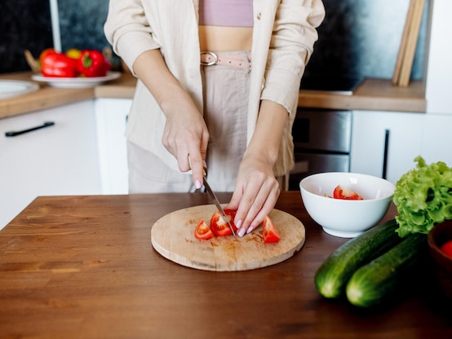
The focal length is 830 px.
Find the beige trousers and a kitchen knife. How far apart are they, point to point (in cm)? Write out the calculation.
Beige trousers: at (220, 137), depth ≈ 183.4 cm
Kitchen knife: at (218, 204), depth ≈ 142.2 cm
Offset in the image plane ≈ 13.3 cm
Depth offset = 183.4 - 142.2 = 41.2 cm
Total distance = √(offset in the image plane² + depth offset²) = √(13.3² + 41.2²) = 43.3 cm
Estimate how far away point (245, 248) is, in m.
1.35
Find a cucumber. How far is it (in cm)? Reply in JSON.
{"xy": [354, 257], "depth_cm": 121.4}
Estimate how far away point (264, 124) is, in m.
1.63
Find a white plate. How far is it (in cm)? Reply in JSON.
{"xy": [76, 81], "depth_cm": 244.1}
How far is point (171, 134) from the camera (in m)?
1.54
